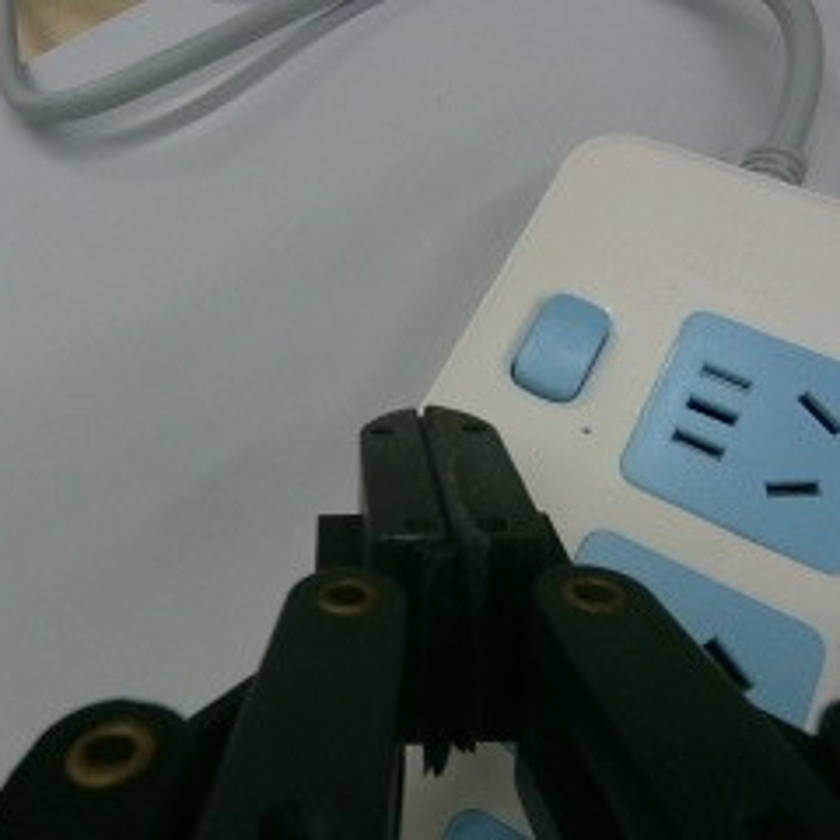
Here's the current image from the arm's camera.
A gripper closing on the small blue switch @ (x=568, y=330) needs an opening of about 1.1 cm.
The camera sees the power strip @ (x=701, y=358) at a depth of 12.3 cm.
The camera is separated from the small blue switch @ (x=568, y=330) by 12.5 cm.
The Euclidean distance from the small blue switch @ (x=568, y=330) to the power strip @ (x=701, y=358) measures 2.2 cm.
